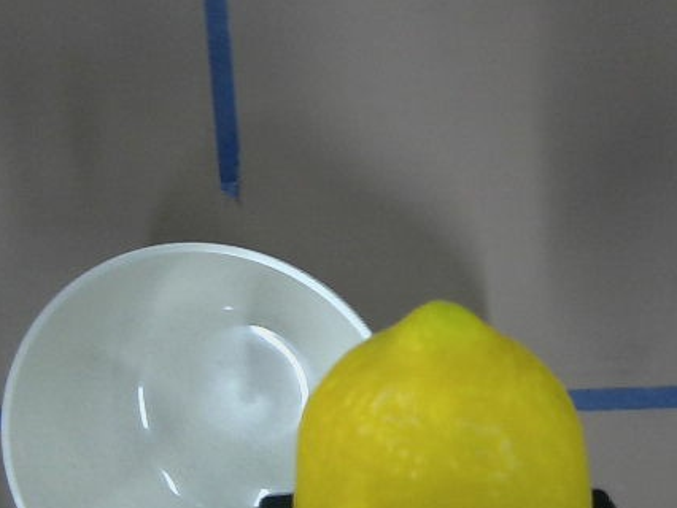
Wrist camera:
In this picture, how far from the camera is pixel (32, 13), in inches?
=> The photo places pixel (32, 13) at a depth of 12.9 inches.
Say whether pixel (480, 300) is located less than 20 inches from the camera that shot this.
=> Yes
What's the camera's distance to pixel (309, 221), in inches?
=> Relative to the camera, pixel (309, 221) sits at a depth of 12.8 inches.
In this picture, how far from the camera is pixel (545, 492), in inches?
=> Pixel (545, 492) lies at roughly 4.9 inches from the camera.
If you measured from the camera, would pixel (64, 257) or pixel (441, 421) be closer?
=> Of pixel (64, 257) and pixel (441, 421), nearest the camera position is pixel (441, 421).
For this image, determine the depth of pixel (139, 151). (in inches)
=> From the lens, pixel (139, 151) is about 13.0 inches away.
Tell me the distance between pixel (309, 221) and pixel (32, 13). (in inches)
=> A string stretched from pixel (309, 221) to pixel (32, 13) would measure 5.9 inches.
